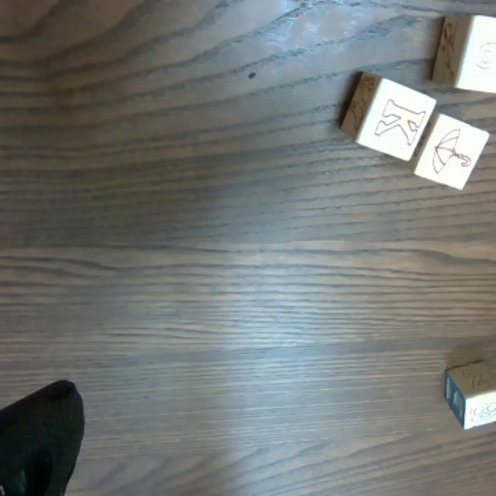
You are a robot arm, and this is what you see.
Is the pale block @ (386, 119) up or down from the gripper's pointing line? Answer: up
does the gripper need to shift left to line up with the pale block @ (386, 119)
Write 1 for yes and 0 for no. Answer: 0
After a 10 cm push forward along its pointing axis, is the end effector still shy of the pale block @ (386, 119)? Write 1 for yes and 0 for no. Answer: 1
